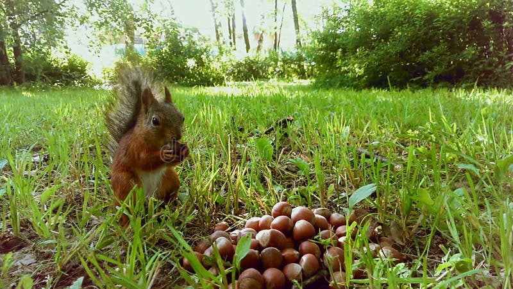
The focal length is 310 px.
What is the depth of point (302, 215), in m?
0.296
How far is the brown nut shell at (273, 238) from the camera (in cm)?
26.9
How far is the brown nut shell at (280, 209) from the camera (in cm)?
31.3
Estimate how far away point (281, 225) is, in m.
0.285
